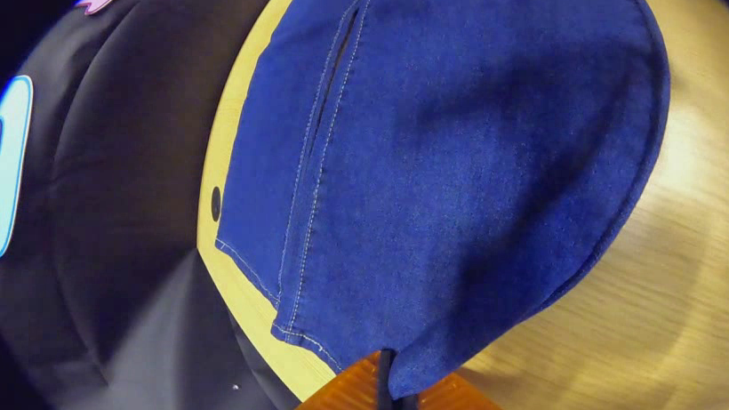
Tell me the distance from the viewpoint to the jeans at column 443, row 140. Answer: Depth: 126mm.
Estimate the camera's range to the spot at column 425, row 68. Answer: It's 133mm away.
need distance the jeans at column 443, row 140 to the spot at column 576, row 137 Answer: 61mm
How far is the spot at column 576, row 137 from where the picture was taken? Answer: The depth is 81mm.
Looking at this photo, what's the depth of the spot at column 217, row 124? Answer: Close to 438mm.
Work out how far the spot at column 182, row 141 is from the spot at column 217, row 124. Answer: They're about 72mm apart.
From the camera, how far is the spot at column 164, row 207? Answer: About 426mm from the camera.
